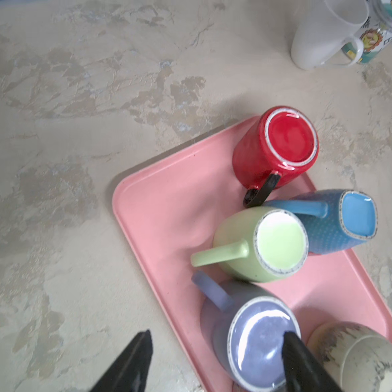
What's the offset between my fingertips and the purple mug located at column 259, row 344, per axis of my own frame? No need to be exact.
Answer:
Right: 4 centimetres / down: 12 centimetres / forward: 6 centimetres
